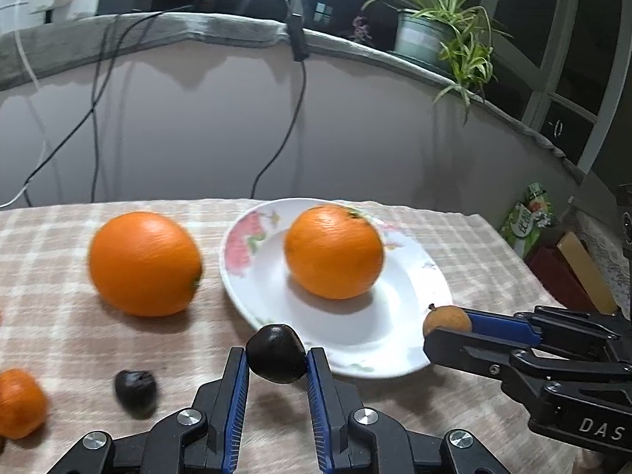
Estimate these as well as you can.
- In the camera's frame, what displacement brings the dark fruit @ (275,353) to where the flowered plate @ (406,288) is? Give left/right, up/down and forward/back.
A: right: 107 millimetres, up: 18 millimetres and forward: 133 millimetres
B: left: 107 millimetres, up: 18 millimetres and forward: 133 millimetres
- A
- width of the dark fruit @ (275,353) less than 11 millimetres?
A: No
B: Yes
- A
